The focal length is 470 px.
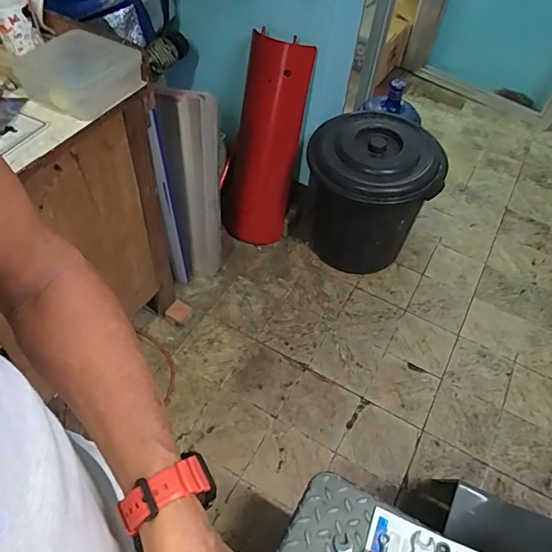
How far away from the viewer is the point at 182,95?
48.75 inches

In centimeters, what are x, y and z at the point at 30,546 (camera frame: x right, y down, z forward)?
(-12.7, 14.0, 24.1)

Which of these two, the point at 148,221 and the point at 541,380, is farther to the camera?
the point at 541,380

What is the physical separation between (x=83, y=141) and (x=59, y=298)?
714 mm

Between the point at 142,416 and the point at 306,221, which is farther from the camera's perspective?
the point at 306,221

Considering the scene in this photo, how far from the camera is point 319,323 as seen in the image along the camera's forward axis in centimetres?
172.6

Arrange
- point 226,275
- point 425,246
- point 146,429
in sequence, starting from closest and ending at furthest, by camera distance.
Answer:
point 146,429 < point 226,275 < point 425,246

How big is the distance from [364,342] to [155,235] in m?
0.821

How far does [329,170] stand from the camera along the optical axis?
59.64 inches

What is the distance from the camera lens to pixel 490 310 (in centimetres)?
182.1

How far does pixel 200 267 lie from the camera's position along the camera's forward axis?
1.792 meters

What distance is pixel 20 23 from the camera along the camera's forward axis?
0.975m

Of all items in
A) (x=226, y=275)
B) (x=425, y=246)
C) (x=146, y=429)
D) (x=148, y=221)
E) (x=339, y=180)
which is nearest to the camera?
(x=146, y=429)

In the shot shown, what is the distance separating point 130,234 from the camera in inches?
48.09

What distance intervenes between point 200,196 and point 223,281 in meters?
0.395

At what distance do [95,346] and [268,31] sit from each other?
1459 mm

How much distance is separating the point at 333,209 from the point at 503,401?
86.5cm

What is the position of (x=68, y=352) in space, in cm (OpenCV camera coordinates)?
(-14.6, 5.4, 32.9)

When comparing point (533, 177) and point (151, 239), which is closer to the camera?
point (151, 239)

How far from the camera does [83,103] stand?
0.937 metres

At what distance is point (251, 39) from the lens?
1.581 meters

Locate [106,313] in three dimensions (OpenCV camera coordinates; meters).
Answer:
(-0.126, 0.028, 0.346)

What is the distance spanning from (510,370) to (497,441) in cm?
29.1
